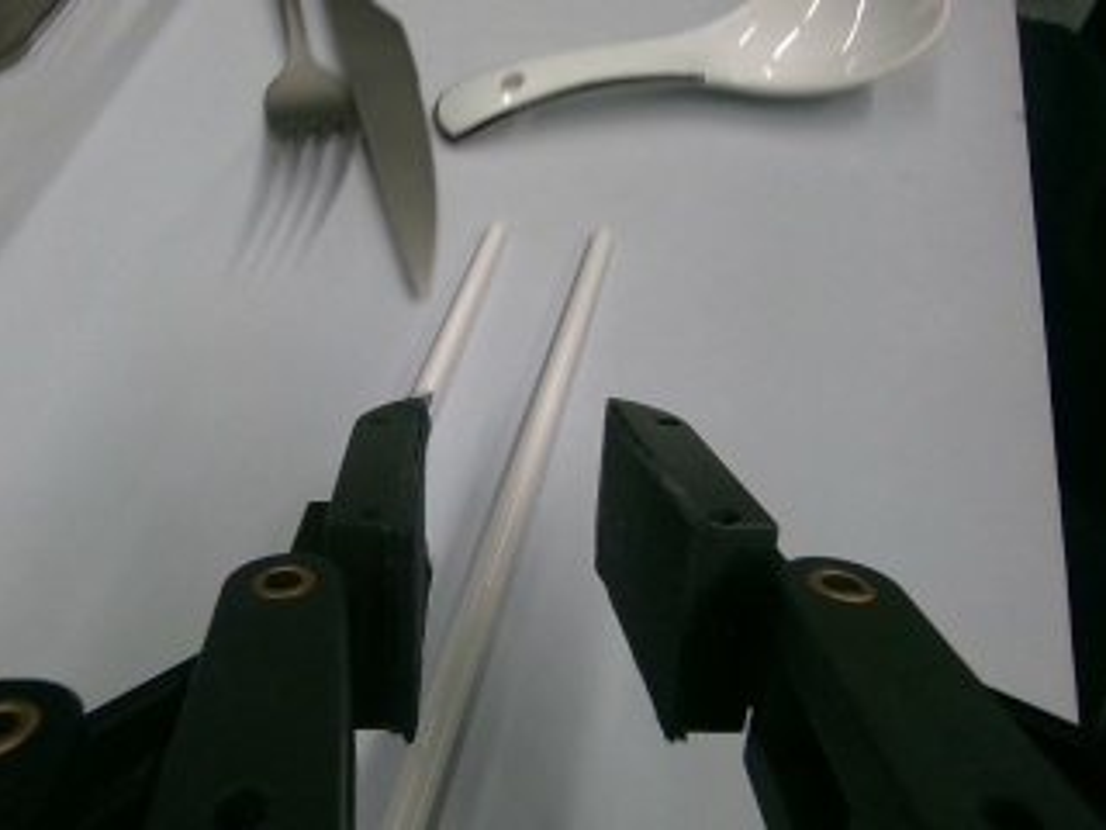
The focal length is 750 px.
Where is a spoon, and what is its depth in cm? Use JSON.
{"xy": [786, 46], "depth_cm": 19.9}
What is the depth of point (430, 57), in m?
0.207
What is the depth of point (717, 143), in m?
0.194
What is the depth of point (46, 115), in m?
0.195
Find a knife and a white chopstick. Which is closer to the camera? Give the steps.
Knife: at (371, 36), depth ~ 20.6 cm
White chopstick: at (461, 658), depth ~ 13.5 cm
Depths: 13.5 < 20.6
Closer to the camera: white chopstick
